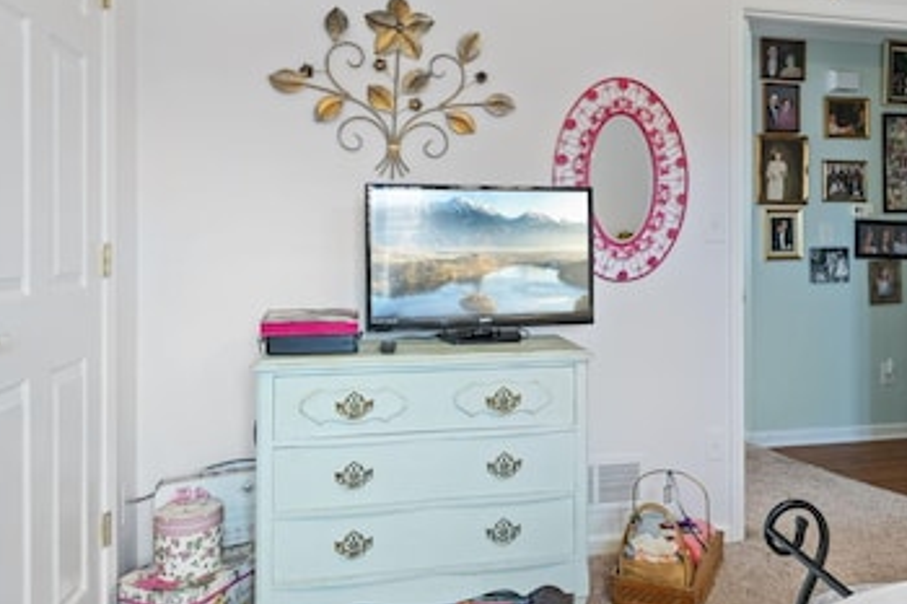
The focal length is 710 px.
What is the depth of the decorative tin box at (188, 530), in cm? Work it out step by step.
Edge pixels: (189, 487), (189, 584)
True size ≈ 27.0 cm
Apparent size = 584 - 487 = 97 px
Depth = focal length * true size / apparent size = 710 * 27.0 / 97 = 197.6 cm
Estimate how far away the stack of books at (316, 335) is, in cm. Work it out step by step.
Edge pixels: (259, 333), (362, 330)
True size ≈ 29.0 cm
Apparent size = sqrt((362 - 259)^2 + (333 - 330)^2) = 103 px
Depth = focal length * true size / apparent size = 710 * 29.0 / 103 = 199.9 cm
